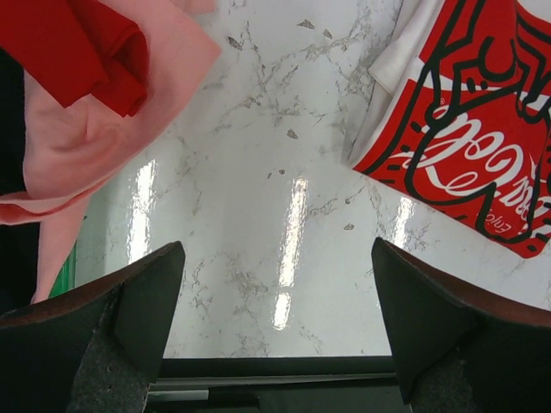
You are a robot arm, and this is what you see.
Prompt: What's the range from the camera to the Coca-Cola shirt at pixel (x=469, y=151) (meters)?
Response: Roughly 0.296 m from the viewpoint.

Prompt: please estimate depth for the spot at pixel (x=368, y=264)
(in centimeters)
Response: Somewhere near 34.0 cm.

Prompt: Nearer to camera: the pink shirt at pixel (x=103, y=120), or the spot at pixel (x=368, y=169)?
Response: The pink shirt at pixel (x=103, y=120) is in front.

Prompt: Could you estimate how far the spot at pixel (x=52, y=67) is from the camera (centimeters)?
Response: 14.6 cm from the camera.

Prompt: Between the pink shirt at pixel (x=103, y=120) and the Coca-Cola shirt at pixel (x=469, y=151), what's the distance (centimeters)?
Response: Straight line: 28.8 cm.

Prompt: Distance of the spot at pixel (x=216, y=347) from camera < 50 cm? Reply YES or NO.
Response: YES

